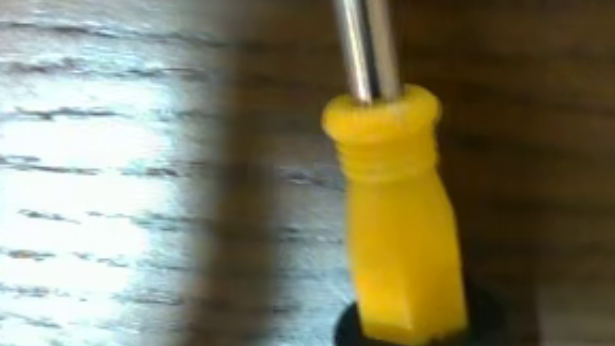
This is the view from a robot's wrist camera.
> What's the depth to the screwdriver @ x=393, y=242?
Looks like 6.4 centimetres.
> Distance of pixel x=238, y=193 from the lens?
Maybe 7.9 centimetres.
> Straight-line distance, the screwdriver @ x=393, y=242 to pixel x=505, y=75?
About 2.1 centimetres, straight-line.
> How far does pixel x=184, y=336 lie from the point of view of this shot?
Estimated at 8.8 centimetres.
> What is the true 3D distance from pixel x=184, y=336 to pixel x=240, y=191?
Just about 2.2 centimetres.
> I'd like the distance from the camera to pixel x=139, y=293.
8.6 centimetres or so.
